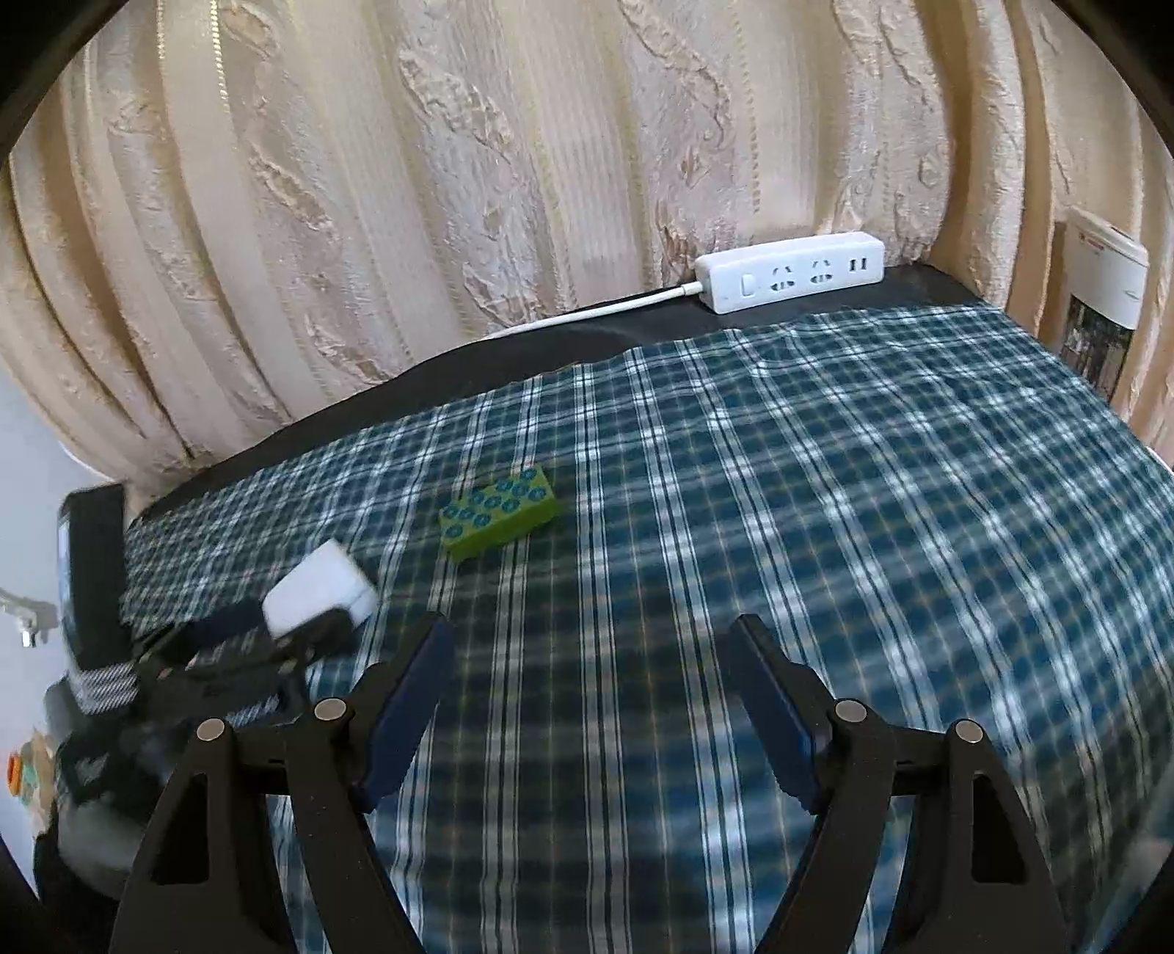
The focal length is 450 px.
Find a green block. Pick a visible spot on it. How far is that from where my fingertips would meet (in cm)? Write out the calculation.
Where the fingertips would meet: at (591, 622), depth ≈ 12.9 cm
Green block: at (503, 511), depth ≈ 21.8 cm
Ahead = object depth − fingertip depth = 21.8 − 12.9 = 8.9 cm
Right of the fingertips ≈ -4.2 cm
Down from the fingertips ≈ -3.0 cm
Straight-line distance = √(ahead² + right² + down²) = √(8.9² + (-4.2)² + (-3.0)²) = 10.3 cm
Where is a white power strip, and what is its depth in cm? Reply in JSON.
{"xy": [764, 273], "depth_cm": 31.3}
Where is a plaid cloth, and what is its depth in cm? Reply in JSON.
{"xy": [943, 525], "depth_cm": 15.7}
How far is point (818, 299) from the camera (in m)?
0.317
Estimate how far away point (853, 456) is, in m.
0.199
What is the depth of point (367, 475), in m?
0.302
